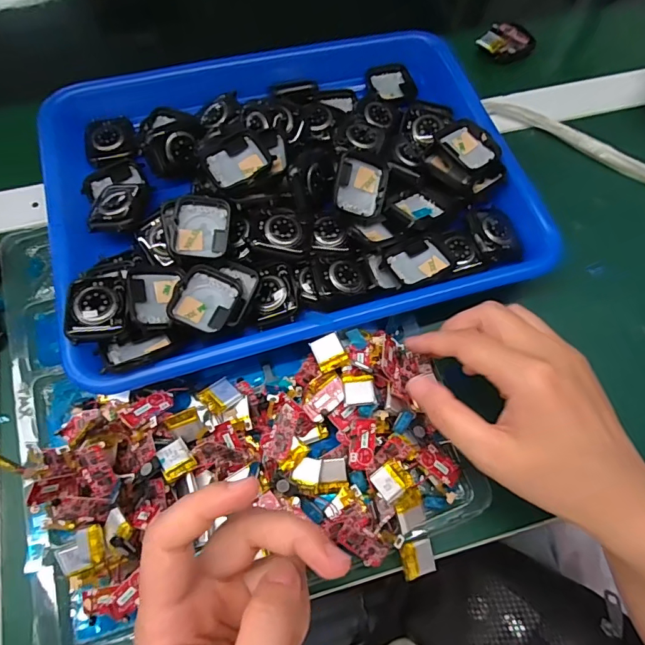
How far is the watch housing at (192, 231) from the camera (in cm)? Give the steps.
Edges: (162, 224), (230, 224)
True span ≈ 4.4 cm
Apparent span = 230 − 162 = 68 px
Focal length ≈ 460 px
Distance = focal length × true span / apparent span = 460 × 4.4 / 68 = 29.8 cm
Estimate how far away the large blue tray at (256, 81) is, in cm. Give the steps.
Edges: (59, 345), (548, 209)
True span ≈ 37.3 cm
Apparent span = √((548 − 59)² + (345 − 209)²) = 508 px
Distance = focal length × true span / apparent span = 460 × 37.3 / 508 = 33.8 cm
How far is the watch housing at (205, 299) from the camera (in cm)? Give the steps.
Edges: (175, 287), (233, 316)
True span ≈ 4.0 cm
Apparent span = √((233 − 175)² + (316 − 287)²) = 65 px
Distance = focal length × true span / apparent span = 460 × 4.0 / 65 = 28.3 cm
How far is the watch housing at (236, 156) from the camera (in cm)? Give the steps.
Edges: (205, 170), (266, 149)
True span ≈ 4.4 cm
Apparent span = √((266 − 205)² + (170 − 149)²) = 65 px
Distance = focal length × true span / apparent span = 460 × 4.4 / 65 = 31.1 cm
